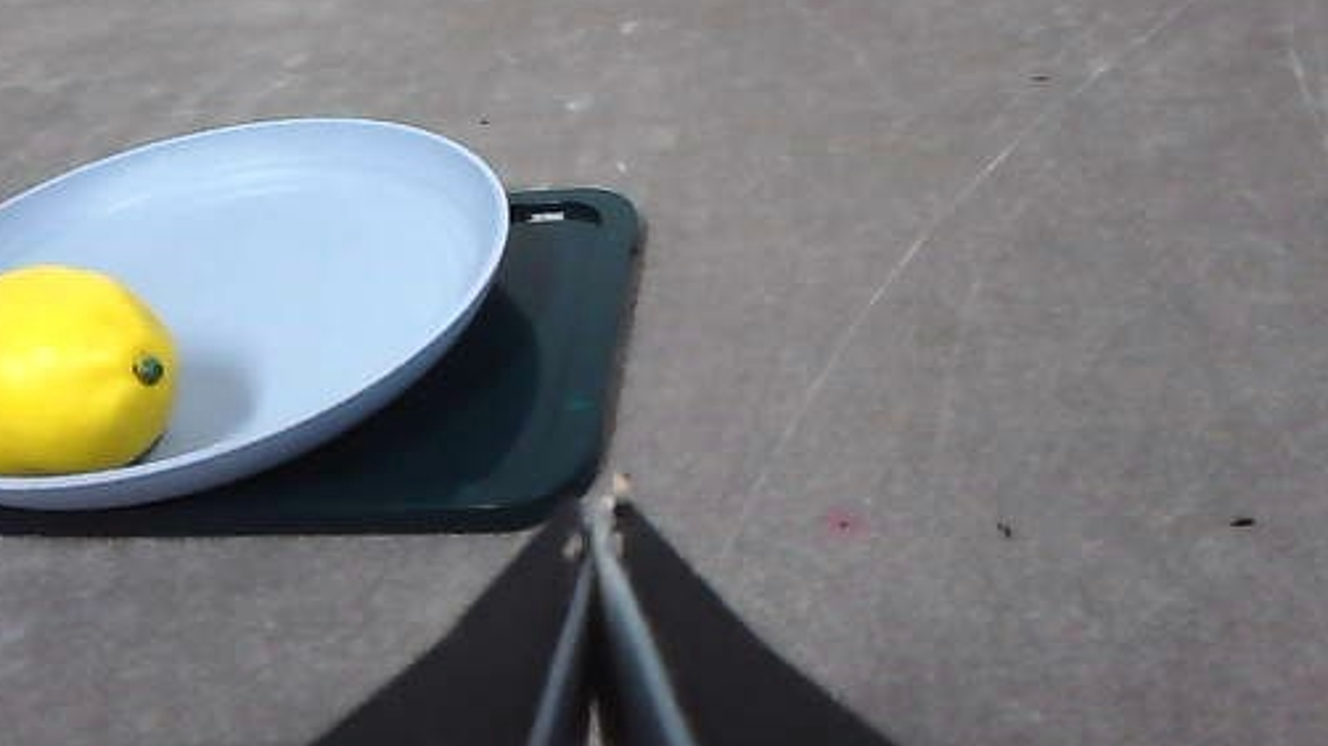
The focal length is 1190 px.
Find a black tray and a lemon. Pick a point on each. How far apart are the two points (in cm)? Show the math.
Black tray: pixel (501, 429), depth ≈ 32.8 cm
Lemon: pixel (41, 371), depth ≈ 29.5 cm
Gap across the image ≈ 11.2 cm
Depth gap = 32.8 - 29.5 = 3.3 cm
Straight-line distance = sqrt(gap across the image^2 + depth gap^2) = sqrt(11.2^2 + 3.3^2) = 11.7 cm
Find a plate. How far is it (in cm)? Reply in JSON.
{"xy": [313, 257], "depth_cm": 40.4}
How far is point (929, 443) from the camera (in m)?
0.31
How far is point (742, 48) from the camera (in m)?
0.53
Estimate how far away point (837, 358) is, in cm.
34.3
